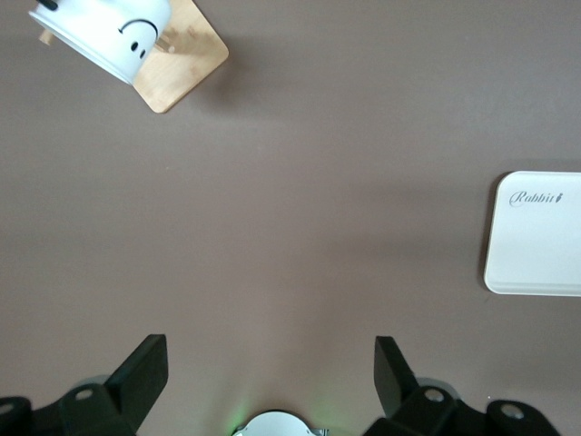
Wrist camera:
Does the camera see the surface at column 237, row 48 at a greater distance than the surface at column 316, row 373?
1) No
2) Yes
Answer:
1)
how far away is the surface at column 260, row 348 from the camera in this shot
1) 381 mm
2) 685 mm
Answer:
2)
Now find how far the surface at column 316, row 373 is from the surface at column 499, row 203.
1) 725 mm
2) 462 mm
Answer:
2)
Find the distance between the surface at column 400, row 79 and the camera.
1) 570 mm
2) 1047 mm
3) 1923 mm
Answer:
1)
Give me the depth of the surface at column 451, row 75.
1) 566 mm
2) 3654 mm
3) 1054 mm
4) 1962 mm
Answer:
1)
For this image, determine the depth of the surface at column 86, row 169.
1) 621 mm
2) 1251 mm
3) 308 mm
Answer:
1)
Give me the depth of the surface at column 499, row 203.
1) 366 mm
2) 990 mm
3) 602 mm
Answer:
3)
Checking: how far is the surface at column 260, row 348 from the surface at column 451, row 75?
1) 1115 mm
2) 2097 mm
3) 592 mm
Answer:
3)
